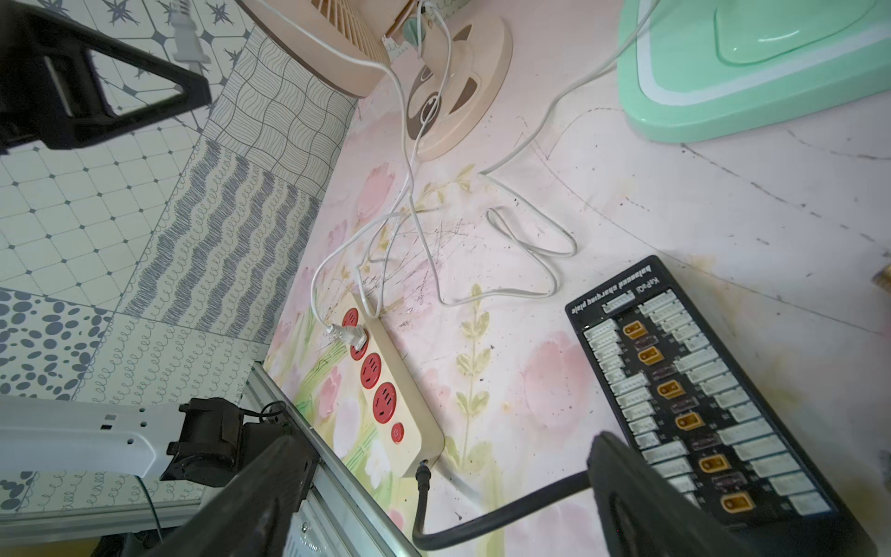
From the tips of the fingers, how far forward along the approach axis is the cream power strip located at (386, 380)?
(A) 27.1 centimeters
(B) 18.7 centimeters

(B)

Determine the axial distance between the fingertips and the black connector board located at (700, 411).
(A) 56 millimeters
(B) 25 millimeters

(A)

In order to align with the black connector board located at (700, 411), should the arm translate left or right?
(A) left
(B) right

(B)

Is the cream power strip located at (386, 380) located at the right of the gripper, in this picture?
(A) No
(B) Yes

(A)

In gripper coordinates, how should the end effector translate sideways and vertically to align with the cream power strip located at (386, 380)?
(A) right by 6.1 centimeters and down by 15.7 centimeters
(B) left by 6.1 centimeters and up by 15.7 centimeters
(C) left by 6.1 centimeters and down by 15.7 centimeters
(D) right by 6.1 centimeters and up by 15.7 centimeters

(C)

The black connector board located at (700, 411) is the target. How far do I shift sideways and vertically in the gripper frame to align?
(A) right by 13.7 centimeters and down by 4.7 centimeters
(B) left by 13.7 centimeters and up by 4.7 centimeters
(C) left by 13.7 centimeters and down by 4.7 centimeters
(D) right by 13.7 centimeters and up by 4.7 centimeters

(A)

